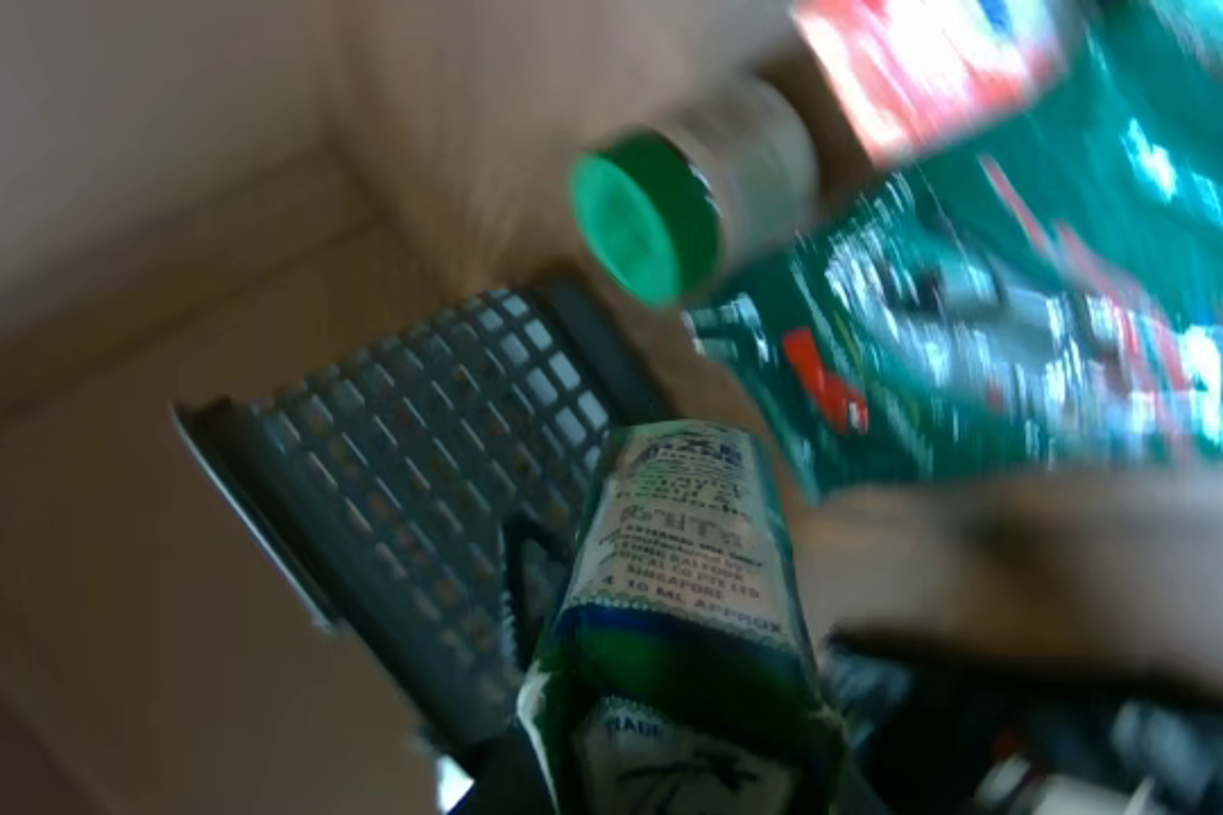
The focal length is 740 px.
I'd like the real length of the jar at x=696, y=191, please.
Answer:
10.0 cm
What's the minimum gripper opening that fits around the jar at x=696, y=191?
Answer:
6.3 cm
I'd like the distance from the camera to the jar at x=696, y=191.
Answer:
27.0 cm
